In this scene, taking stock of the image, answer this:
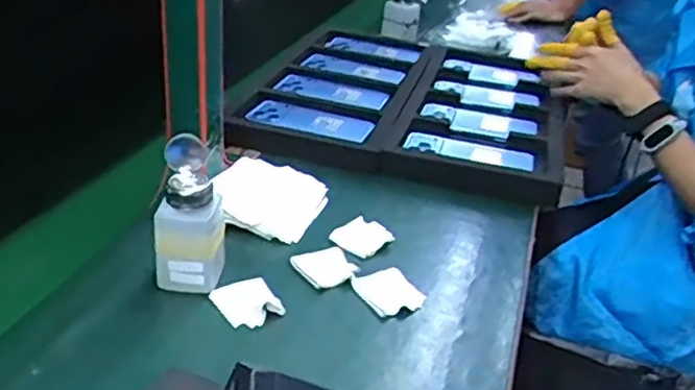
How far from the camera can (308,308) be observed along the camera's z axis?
605 millimetres

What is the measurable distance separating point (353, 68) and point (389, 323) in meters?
0.549

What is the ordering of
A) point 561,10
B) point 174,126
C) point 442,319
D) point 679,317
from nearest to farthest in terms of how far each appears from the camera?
1. point 442,319
2. point 174,126
3. point 679,317
4. point 561,10

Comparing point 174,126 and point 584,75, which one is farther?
point 584,75

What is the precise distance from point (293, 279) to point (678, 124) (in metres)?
0.511

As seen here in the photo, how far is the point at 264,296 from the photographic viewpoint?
59.5cm

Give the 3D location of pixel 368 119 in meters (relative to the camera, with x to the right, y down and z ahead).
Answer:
(0.029, -0.102, 0.927)

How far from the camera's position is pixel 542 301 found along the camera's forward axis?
99.2 centimetres

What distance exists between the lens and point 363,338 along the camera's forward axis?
0.580 m

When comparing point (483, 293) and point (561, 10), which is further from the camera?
point (561, 10)

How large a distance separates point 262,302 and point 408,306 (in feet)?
0.424

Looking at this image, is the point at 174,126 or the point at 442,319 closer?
the point at 442,319

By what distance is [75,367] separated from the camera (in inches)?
20.89

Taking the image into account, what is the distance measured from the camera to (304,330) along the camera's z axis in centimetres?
57.8

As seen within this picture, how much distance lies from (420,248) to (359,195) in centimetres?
10.2

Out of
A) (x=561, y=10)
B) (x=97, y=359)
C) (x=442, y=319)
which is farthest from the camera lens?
(x=561, y=10)

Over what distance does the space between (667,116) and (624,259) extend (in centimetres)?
20.6

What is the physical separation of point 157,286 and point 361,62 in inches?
22.46

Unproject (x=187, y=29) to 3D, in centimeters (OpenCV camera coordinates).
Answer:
(-15.1, -15.6, 64.7)

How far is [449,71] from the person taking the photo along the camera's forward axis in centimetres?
107.9

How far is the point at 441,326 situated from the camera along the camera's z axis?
0.596m

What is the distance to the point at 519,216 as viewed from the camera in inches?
30.06

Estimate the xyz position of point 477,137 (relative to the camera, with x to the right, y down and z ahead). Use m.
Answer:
(0.169, -0.075, 0.894)
